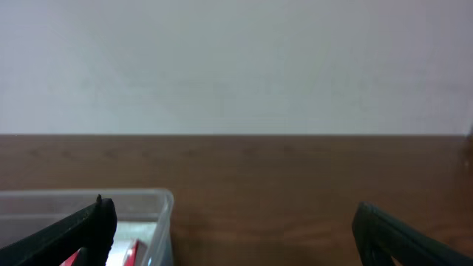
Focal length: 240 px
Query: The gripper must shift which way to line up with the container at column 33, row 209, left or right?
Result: left
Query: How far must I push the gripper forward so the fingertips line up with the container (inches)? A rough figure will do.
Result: 6
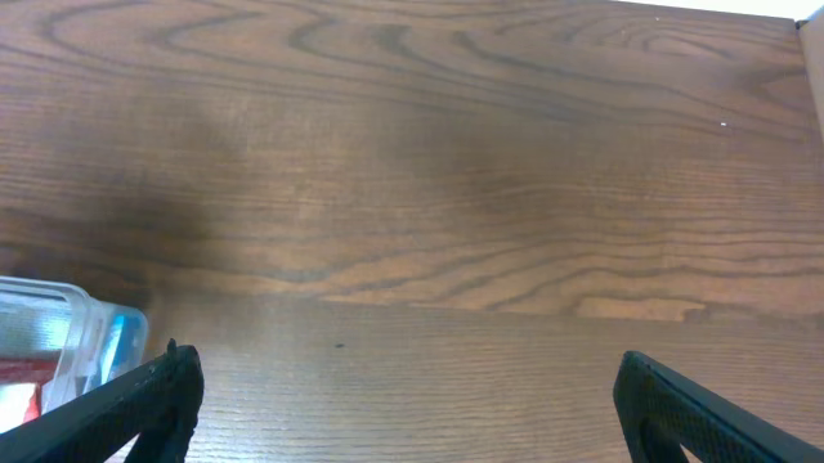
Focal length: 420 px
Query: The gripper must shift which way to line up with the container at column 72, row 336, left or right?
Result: left
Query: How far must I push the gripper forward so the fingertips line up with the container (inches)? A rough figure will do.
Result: 6
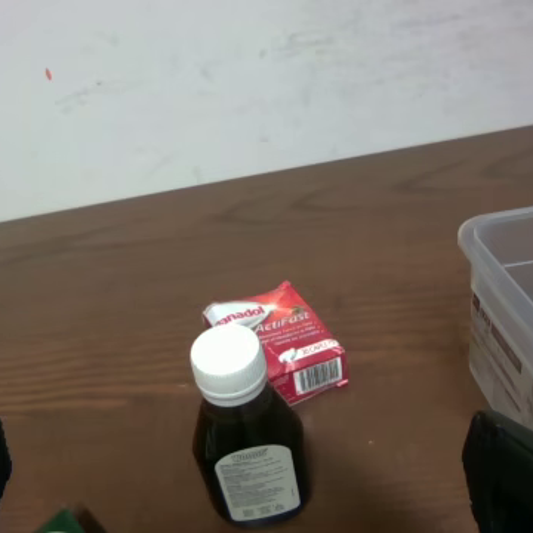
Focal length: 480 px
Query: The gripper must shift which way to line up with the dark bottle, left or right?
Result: right
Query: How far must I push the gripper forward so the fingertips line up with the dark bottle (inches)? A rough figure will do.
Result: 3
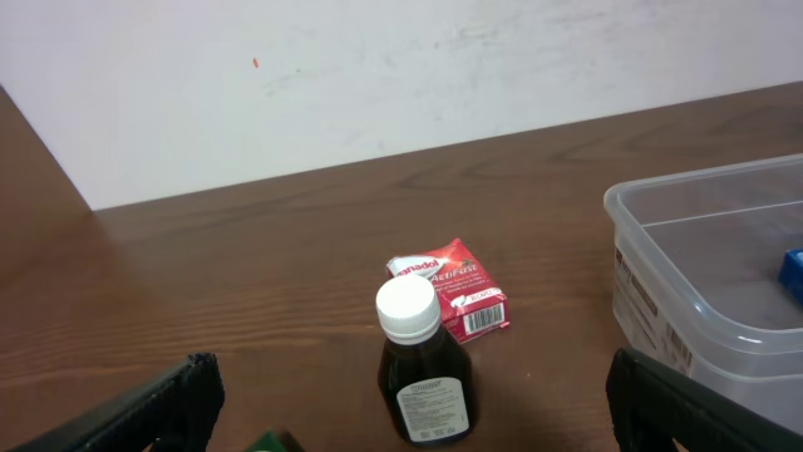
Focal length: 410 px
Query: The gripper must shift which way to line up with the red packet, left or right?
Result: right
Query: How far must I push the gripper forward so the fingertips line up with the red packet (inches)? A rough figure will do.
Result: 7
